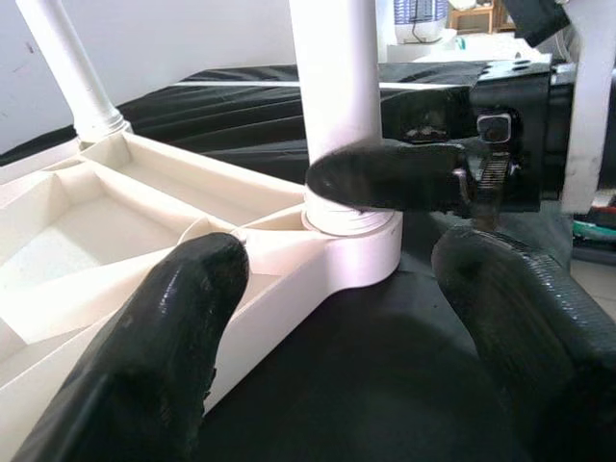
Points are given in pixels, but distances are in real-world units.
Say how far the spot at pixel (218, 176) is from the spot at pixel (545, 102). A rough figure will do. Roughly 22 cm in a straight line.
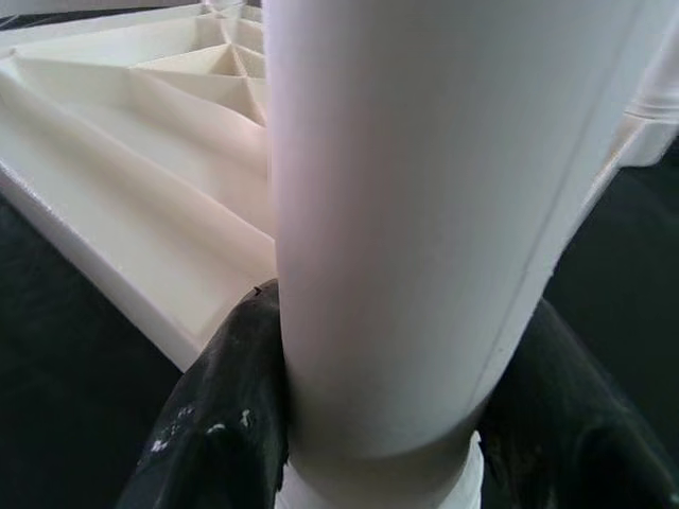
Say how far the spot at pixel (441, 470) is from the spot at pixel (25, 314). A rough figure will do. Roughly 17 cm in a straight line.
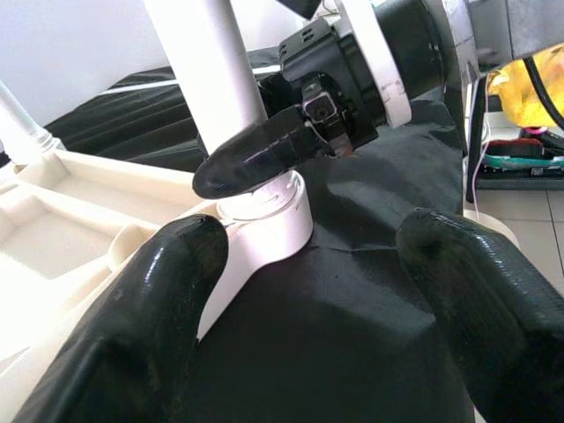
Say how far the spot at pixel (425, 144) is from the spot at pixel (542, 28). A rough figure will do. Roughly 15 cm in a straight line.
